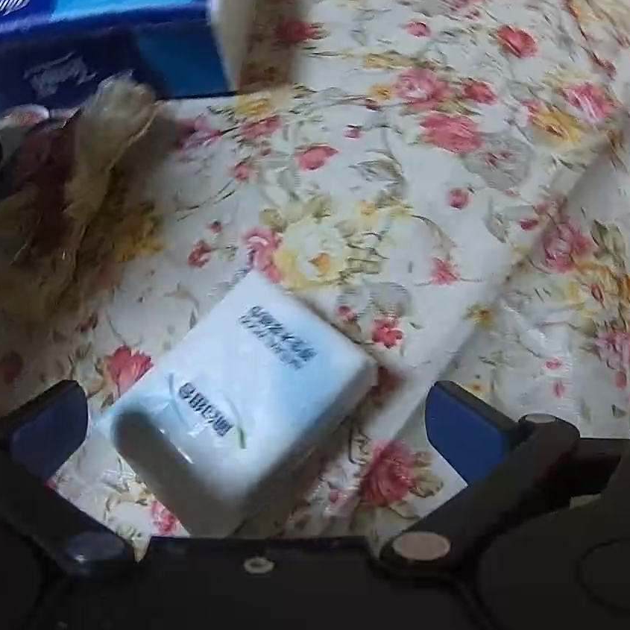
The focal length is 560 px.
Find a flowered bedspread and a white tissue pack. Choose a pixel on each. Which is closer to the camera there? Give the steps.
Flowered bedspread: pixel (530, 135), depth ≈ 21.5 cm
White tissue pack: pixel (236, 404), depth ≈ 14.8 cm
Depths: 14.8 < 21.5
Answer: white tissue pack
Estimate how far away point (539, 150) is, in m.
0.210
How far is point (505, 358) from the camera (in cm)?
17.0
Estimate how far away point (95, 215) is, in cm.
22.5
